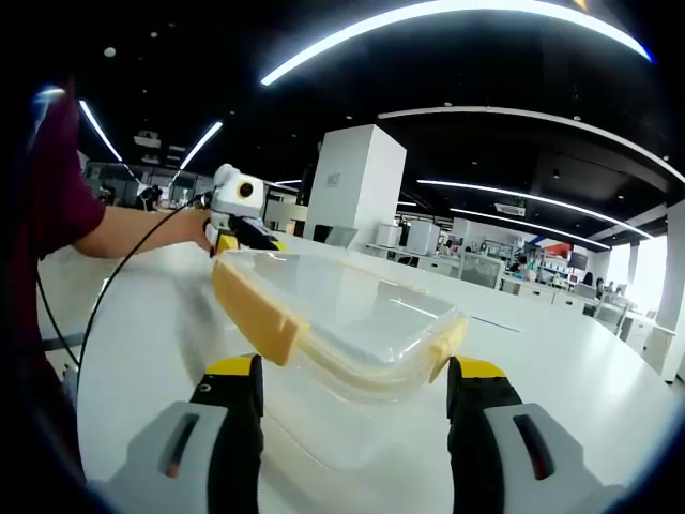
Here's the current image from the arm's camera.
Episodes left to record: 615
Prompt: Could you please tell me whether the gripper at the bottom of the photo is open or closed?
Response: The gripper is open, with its two fingers spread apart.

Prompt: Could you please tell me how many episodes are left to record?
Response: There are 615 episodes left to record.

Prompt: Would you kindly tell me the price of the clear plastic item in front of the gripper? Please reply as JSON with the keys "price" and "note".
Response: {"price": null, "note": "The price can't be told from the photo."}

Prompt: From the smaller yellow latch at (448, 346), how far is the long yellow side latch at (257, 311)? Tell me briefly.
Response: roughly 106 mm

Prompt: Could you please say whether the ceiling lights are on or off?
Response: The ceiling lights are on.

